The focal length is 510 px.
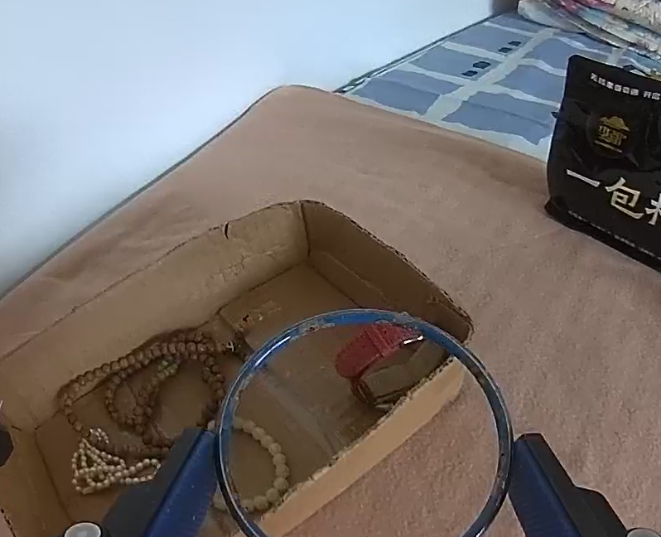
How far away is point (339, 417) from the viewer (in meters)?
0.292

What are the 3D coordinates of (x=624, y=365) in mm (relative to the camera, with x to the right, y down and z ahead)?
(202, 64, 305)

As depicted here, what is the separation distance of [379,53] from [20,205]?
22.39 inches

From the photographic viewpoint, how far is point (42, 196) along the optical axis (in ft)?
1.380

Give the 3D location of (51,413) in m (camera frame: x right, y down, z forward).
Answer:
(-0.191, 0.095, 0.299)

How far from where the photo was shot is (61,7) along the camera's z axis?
1.166 feet

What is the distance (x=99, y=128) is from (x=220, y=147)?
0.138 m

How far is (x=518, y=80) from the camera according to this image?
691 millimetres

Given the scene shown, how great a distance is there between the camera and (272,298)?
0.364 meters

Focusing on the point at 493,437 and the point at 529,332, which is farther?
the point at 529,332

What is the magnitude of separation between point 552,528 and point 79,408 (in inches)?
12.17

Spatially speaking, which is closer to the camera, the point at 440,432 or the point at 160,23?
the point at 440,432

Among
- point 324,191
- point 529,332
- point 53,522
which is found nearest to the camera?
point 53,522

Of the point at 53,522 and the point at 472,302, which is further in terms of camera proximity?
the point at 472,302

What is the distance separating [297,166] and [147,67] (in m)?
0.185

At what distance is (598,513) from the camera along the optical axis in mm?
77

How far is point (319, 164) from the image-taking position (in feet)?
1.648

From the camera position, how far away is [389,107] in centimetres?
62.0

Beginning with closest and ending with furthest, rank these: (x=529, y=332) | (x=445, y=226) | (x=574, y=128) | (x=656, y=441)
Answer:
(x=656, y=441) → (x=529, y=332) → (x=574, y=128) → (x=445, y=226)

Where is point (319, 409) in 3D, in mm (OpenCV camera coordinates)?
(-7, 84, 296)

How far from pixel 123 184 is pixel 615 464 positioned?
49.5 centimetres

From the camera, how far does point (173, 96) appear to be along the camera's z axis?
49.7cm

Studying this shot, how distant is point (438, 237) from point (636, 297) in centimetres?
17.1
